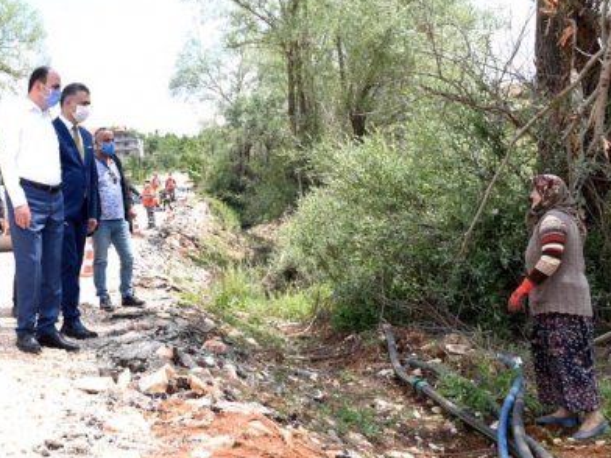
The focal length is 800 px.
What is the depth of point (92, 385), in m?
4.848
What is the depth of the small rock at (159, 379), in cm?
492.6
